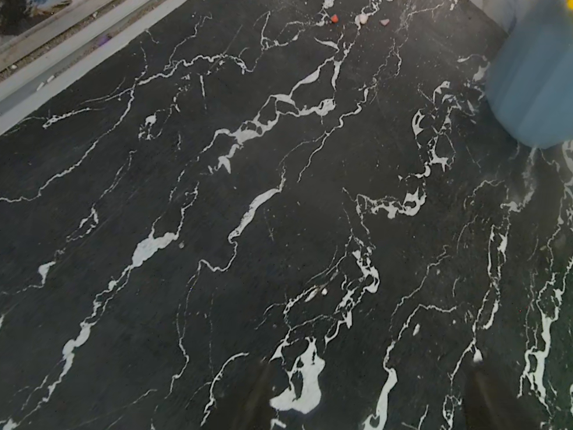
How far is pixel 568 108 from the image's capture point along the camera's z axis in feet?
0.920

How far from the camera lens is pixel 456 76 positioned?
14.51 inches

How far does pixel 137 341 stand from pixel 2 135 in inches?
5.71

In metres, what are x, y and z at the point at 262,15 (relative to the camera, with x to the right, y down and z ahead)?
(-0.019, -0.166, 0.342)

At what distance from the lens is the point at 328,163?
313 mm

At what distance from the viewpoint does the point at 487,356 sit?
0.290 m

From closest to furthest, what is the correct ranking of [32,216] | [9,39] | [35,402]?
[35,402], [32,216], [9,39]

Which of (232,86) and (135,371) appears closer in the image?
(135,371)

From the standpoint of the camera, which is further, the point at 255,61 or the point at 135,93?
the point at 255,61

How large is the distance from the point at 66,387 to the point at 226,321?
8.2 cm

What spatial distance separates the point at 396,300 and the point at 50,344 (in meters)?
0.207

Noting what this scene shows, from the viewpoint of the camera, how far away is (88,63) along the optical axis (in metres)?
0.304

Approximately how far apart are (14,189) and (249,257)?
0.458 ft

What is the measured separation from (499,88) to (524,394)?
250mm

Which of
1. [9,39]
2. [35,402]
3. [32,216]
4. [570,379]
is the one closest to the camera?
[35,402]

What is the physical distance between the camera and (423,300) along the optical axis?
294 millimetres

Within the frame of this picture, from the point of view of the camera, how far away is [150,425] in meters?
0.251

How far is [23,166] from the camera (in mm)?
277

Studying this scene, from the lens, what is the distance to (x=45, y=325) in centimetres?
25.7

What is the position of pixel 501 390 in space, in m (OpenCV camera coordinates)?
(0.045, 0.034, 0.078)

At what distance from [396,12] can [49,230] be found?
13.35 inches

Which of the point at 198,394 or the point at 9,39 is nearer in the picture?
the point at 198,394

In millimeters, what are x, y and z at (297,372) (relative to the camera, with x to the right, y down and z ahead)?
(11, 92, 267)
